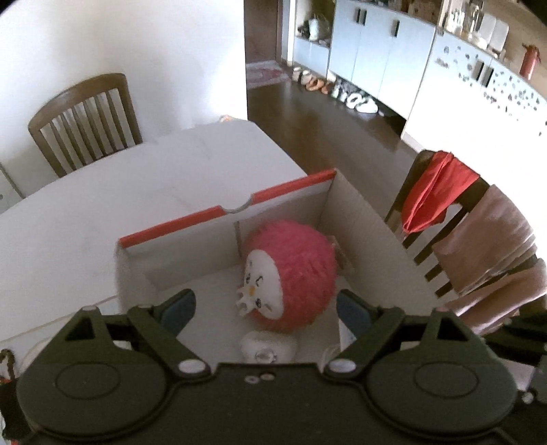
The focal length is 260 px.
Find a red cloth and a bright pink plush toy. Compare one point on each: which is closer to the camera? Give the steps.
Red cloth: at (445, 178), depth ≈ 37.6 cm
Bright pink plush toy: at (289, 278), depth ≈ 18.9 cm
Depths: 18.9 < 37.6
Closer to the camera: bright pink plush toy
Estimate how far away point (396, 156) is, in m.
1.53
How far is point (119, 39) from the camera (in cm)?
59.5
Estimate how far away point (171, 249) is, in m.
0.20
